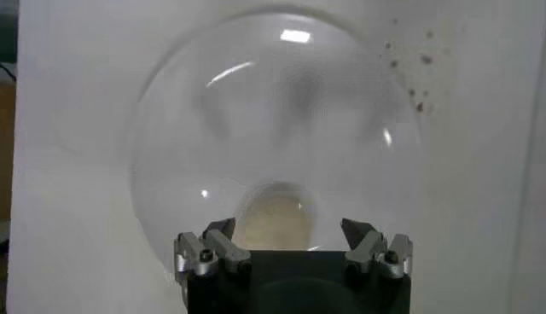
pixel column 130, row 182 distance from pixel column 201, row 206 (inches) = 3.2
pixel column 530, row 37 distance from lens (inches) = 13.2
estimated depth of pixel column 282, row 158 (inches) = 12.4
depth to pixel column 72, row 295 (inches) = 12.0
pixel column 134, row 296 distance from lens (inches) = 12.2
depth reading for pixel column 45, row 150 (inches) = 11.4
